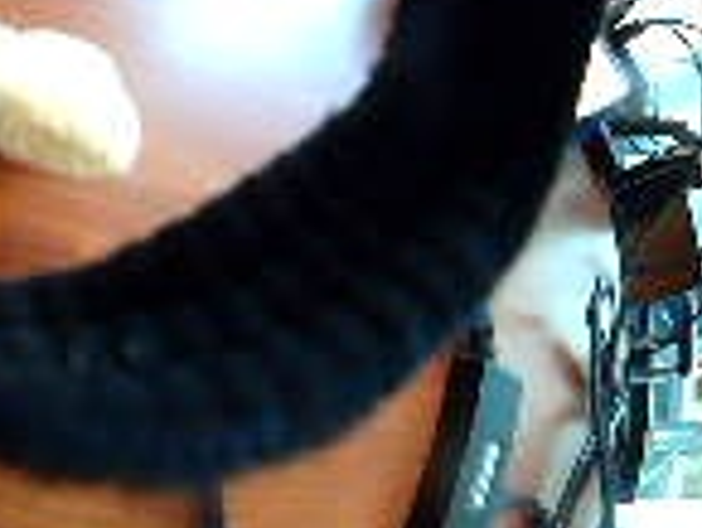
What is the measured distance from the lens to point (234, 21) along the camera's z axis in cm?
15.3

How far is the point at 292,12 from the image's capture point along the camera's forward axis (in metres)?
0.180

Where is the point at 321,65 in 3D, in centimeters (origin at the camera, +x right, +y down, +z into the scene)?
(-0.9, -10.5, 18.3)

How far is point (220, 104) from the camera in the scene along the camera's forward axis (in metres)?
0.139

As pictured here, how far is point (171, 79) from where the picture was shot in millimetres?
128

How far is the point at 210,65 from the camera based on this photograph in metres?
0.140

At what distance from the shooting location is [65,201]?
9.6cm

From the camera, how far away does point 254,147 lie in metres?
0.145

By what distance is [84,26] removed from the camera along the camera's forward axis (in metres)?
0.104

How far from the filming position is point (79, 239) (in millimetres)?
98
